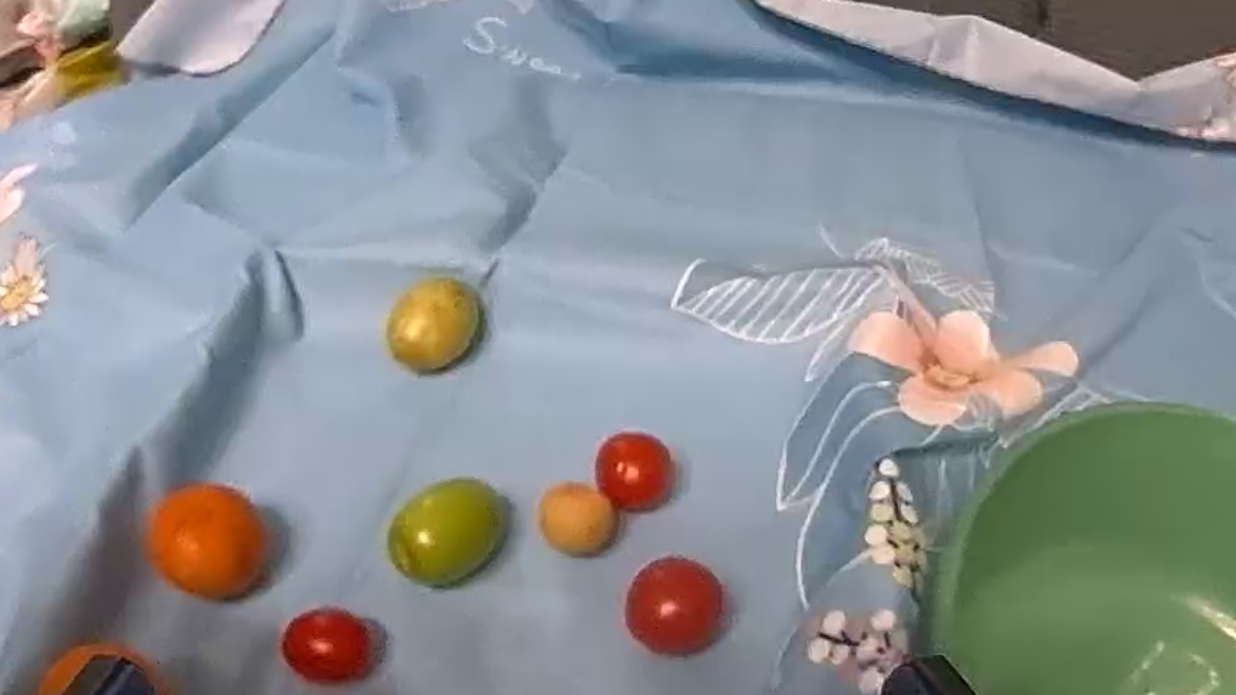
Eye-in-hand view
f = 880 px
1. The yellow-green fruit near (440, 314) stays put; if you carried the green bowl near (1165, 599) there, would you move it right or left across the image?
left
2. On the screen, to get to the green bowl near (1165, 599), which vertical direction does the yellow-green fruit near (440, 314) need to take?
down
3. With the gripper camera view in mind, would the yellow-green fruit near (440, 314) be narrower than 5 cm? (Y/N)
Y
